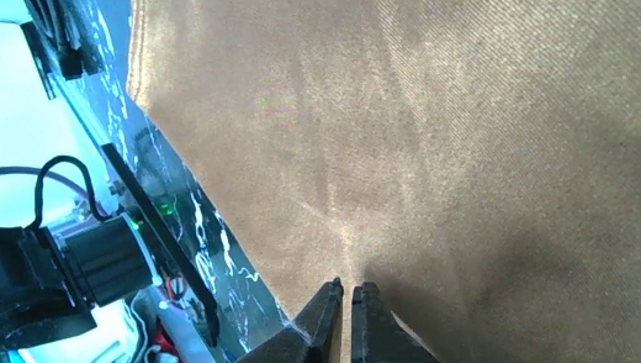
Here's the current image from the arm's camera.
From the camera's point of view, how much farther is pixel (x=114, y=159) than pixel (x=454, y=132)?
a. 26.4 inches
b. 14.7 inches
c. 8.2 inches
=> b. 14.7 inches
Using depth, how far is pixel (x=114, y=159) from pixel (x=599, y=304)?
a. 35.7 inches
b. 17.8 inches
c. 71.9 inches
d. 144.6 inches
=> b. 17.8 inches
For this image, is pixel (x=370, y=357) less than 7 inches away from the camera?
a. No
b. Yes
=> b. Yes
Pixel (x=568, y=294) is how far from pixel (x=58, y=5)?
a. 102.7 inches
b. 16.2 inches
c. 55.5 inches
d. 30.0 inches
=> b. 16.2 inches
